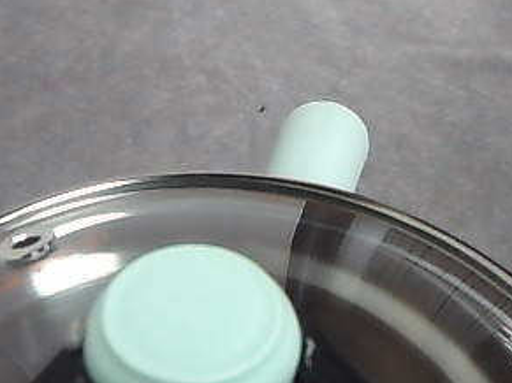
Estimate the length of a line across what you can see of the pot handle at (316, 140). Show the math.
Actual span ≈ 3.1 cm
Edges: (278, 133), (368, 151)
Span in the image = sqrt((368 - 278)^2 + (151 - 133)^2) = 92 px
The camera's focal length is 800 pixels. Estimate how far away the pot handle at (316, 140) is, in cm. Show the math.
Distance from the camera = focal length * actual span / span in the image = 800 * 3.1 / 92 = 27.0 cm
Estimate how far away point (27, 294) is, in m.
0.193
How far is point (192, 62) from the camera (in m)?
0.517
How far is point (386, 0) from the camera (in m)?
0.572
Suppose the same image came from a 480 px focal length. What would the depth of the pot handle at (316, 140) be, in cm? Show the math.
Distance from the camera = focal length * actual span / span in the image = 480 * 3.1 / 92 = 16.2 cm
